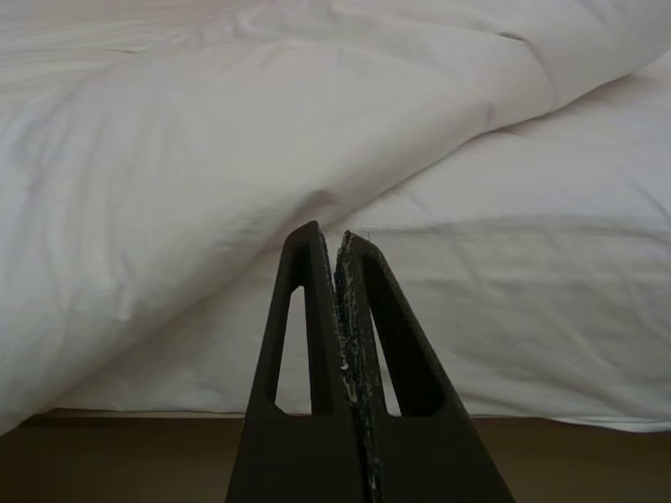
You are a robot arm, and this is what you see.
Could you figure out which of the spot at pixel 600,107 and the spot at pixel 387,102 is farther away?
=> the spot at pixel 600,107
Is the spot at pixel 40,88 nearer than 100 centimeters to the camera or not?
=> yes
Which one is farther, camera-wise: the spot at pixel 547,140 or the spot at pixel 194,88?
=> the spot at pixel 547,140
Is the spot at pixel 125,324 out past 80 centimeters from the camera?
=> no
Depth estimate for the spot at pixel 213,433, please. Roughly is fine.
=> 62 centimeters
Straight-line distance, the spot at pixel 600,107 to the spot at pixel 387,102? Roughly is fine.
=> 35 centimeters
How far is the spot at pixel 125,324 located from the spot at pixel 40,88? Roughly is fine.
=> 36 centimeters
